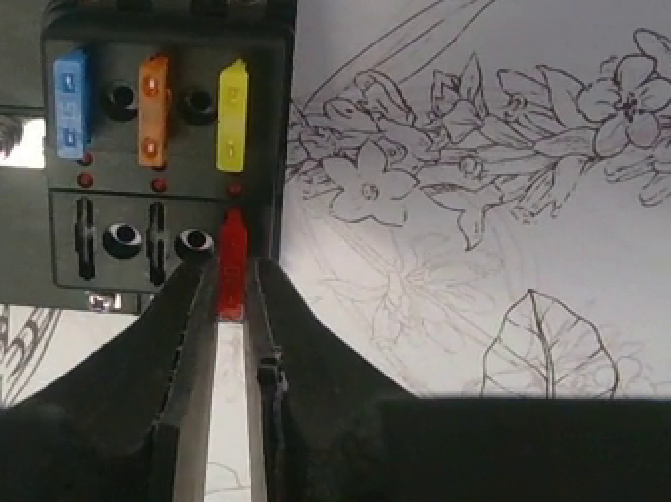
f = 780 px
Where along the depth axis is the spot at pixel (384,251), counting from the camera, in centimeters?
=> 18.5 centimeters
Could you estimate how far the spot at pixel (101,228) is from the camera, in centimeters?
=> 16.4 centimeters
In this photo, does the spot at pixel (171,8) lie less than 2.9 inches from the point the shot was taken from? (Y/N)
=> N
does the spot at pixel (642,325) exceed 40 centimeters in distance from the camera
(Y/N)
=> N
